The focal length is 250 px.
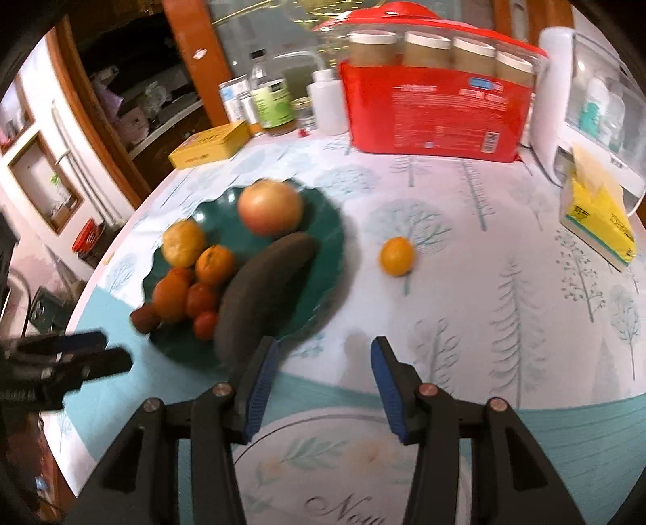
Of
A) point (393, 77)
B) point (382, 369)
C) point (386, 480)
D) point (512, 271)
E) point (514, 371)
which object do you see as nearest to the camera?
point (382, 369)

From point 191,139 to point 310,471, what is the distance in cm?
65.8

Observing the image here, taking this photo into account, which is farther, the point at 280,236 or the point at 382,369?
the point at 280,236

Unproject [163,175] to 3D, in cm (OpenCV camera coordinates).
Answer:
(-90.0, -57.7, 108.4)

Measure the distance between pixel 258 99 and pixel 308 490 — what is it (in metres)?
0.58

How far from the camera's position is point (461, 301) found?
0.631 ft

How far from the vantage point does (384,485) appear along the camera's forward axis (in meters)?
0.12

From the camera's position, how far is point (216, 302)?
22.3cm

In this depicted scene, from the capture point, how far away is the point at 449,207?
256mm

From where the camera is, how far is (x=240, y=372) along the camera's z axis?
0.291ft

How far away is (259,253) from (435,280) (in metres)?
0.16

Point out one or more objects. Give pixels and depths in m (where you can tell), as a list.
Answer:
- round placemat [334,464]: 0.141 m
- yellow tissue pack [597,222]
- apple [269,207]: 0.223 m
- dark green scalloped plate [323,238]: 0.243 m
- dark overripe banana [263,291]: 0.179 m

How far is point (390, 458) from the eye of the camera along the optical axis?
0.14 meters

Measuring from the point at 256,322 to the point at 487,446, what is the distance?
0.513 ft

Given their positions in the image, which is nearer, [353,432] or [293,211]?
[353,432]

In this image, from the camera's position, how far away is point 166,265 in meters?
0.27

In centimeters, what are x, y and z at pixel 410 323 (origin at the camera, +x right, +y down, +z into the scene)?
(7.1, 3.7, 19.2)

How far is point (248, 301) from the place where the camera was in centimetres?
16.8
